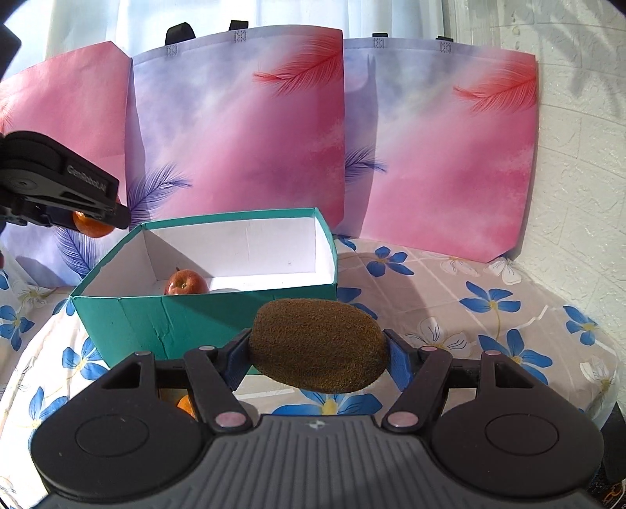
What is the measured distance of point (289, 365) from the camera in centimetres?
11.3

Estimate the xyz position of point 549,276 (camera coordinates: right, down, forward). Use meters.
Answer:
(0.415, 0.020, 0.397)

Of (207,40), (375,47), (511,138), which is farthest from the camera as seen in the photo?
(375,47)

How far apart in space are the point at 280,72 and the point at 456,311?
17.40 inches

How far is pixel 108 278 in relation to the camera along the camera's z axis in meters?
0.31

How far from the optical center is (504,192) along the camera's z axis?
41.7 cm

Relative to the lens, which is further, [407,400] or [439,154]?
[439,154]

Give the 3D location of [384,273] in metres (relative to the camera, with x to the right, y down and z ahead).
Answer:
(0.109, 0.013, 0.463)

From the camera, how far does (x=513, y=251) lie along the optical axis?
467mm

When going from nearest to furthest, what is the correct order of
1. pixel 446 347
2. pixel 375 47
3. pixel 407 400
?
1. pixel 407 400
2. pixel 446 347
3. pixel 375 47

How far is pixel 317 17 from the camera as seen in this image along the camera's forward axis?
484mm

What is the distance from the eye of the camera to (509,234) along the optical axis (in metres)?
0.44

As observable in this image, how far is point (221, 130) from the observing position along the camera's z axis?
412 millimetres

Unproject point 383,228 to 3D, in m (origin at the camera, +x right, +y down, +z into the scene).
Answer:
(0.130, -0.071, 0.556)

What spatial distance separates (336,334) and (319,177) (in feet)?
1.33

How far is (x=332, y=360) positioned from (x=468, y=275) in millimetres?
423

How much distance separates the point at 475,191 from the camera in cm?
44.6

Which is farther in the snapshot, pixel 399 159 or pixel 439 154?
pixel 399 159

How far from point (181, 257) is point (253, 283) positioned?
0.416ft

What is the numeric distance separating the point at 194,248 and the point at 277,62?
0.32 metres

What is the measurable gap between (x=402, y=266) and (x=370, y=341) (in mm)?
389

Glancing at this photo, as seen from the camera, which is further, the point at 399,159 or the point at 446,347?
the point at 399,159

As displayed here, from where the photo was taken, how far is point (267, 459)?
0.04 m
